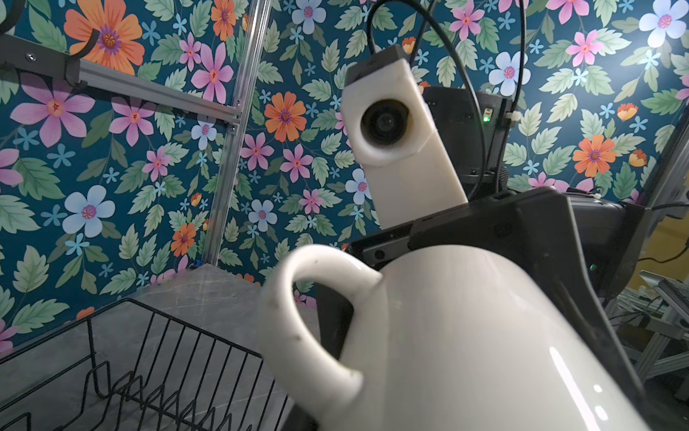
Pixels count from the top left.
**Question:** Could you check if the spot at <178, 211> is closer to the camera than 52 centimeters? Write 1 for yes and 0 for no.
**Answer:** 0

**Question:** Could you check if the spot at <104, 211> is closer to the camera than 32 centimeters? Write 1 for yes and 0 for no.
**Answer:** 0

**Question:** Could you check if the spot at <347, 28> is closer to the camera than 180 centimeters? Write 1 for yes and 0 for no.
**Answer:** 1

